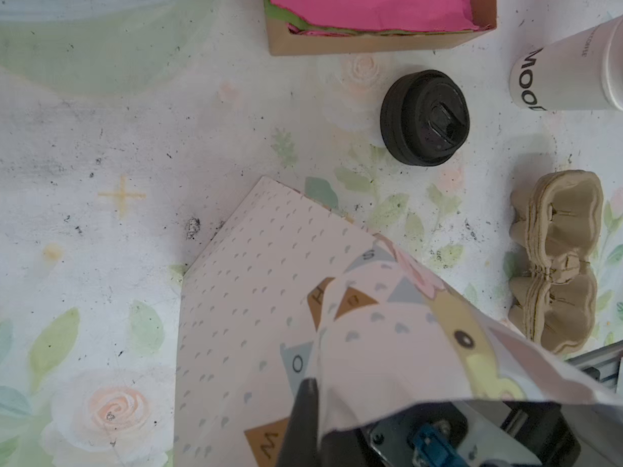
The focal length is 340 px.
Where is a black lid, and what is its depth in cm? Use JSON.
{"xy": [424, 116], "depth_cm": 32.8}
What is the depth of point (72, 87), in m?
0.251
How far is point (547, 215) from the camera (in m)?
0.413
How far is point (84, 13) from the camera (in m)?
0.249
